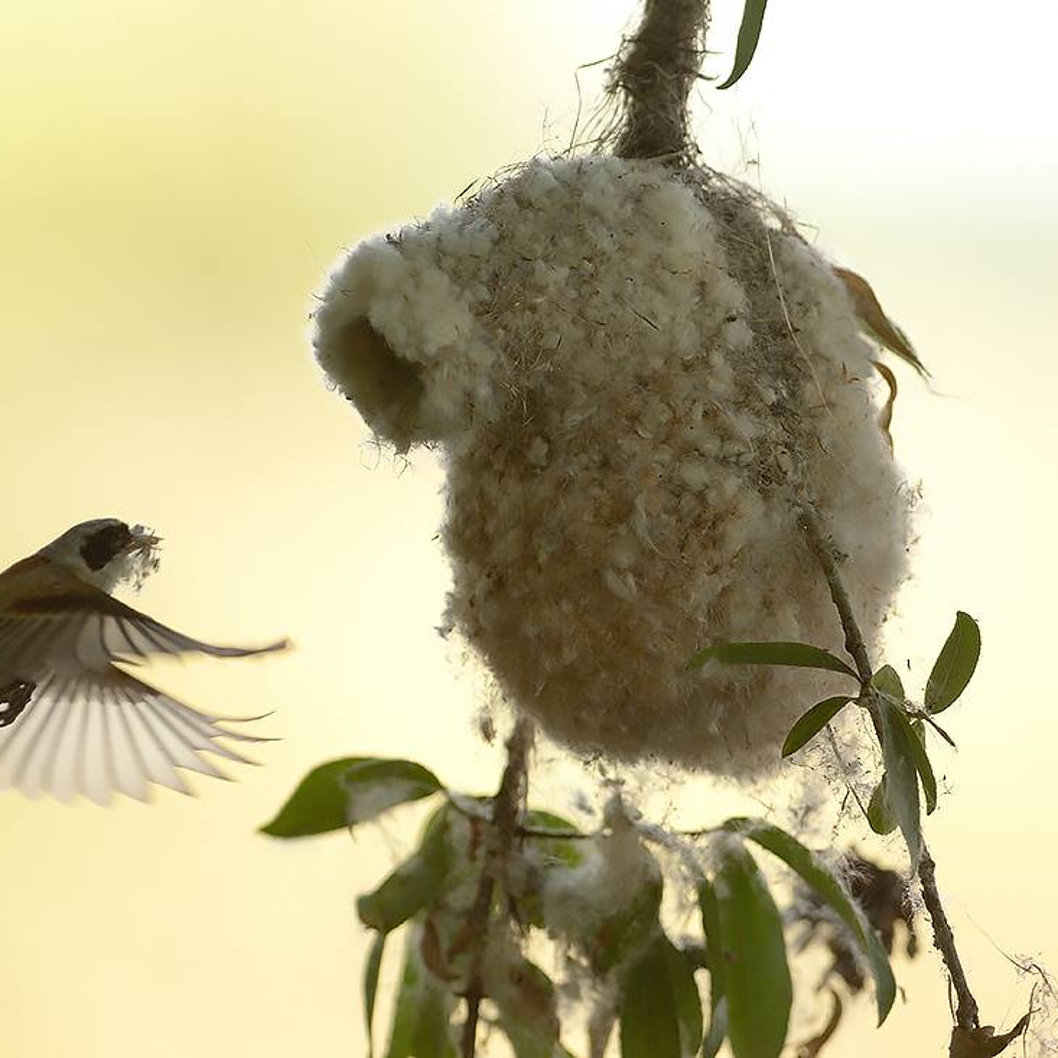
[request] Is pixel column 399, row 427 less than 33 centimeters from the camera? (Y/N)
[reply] N
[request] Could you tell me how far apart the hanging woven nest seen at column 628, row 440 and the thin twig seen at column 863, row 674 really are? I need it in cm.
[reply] Around 7.2 centimeters
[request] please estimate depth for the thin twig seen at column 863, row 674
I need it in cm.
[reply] Around 50.4 centimeters
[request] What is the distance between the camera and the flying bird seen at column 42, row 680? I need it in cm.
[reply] Around 56.8 centimeters
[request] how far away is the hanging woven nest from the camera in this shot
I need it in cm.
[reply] Around 51.3 centimeters
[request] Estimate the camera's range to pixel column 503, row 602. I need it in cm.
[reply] Around 52.6 centimeters
